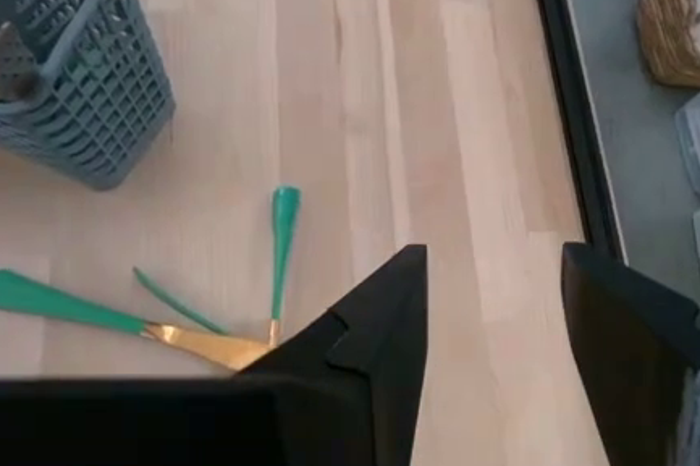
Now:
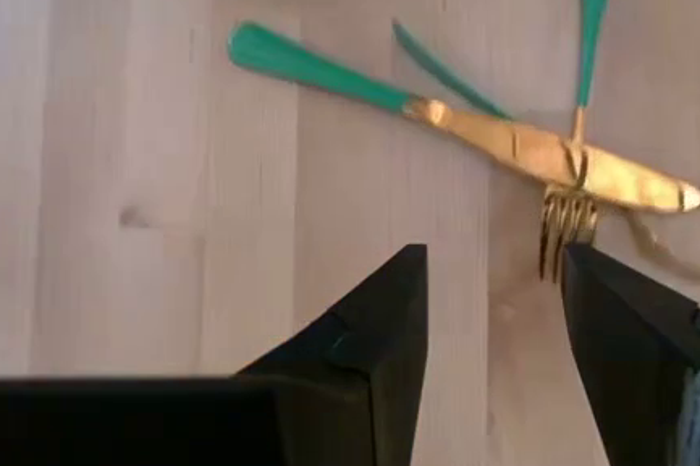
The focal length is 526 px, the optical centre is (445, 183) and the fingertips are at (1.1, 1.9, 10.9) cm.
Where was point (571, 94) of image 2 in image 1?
[268, 312]
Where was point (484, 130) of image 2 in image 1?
[205, 343]
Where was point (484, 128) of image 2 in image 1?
[205, 342]
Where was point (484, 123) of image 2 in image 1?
[206, 339]
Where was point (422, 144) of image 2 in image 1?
[157, 357]
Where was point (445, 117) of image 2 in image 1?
[174, 336]
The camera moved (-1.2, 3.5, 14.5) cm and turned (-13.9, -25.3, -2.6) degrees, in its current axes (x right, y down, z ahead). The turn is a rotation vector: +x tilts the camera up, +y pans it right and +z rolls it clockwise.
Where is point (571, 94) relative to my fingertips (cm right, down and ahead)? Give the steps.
Same point in image 1: (268, 312)
Lens distortion: small
With the camera's turn undone = (268, 312) rotated by (13.9, 25.3, 2.6) degrees = (507, 175)
Shift in y = 175 − 94 = 81 px
Pixels from centre = 175 − 183 = -8 px
Depth = (focal length × move down − pixels from centre × move ahead) / shift = (526 × 3.5 − (-8) × 14.5) / 81 = (1841 − (-116)) / 81 = 1957 / 81 = 24.2 cm
Right of the camera = (x − centre x) × depth / focal length = (571 − 445) × 24.2 / 526 = 5.8 cm
Down from the camera = (y − centre y) × depth / focal length = (94 − 183) × 24.2 / 526 = -4.1 cm
Offset = (right, down, depth) − fingertips = (5.8, -4.1, 24.2) − (1.1, 1.9, 10.9) = (4.7, -6.0, 13.3) cm
If I closed now, would that point be between the fingertips? no
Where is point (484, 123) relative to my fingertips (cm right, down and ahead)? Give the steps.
Same point in image 1: (206, 339)
Lens distortion: small
With the camera's turn undone = (206, 339) rotated by (13.9, 25.3, 2.6) degrees = (454, 193)
Shift in y = 193 − 123 = 70 px
Pixels from centre = 193 − 183 = 10 px
Depth = (focal length × move down − pixels from centre × move ahead) / shift = (526 × 3.5 − 10 × 14.5) / 70 = (1841 − 145) / 70 = 1696 / 70 = 24.2 cm
Right of the camera = (x − centre x) × depth / focal length = (484 − 445) × 24.2 / 526 = 1.8 cm
Down from the camera = (y − centre y) × depth / focal length = (123 − 183) × 24.2 / 526 = -2.8 cm
Offset = (right, down, depth) − fingertips = (1.8, -2.8, 24.2) − (1.1, 1.9, 10.9) = (0.7, -4.7, 13.3) cm
If I closed now, would that point be between the fingertips? no
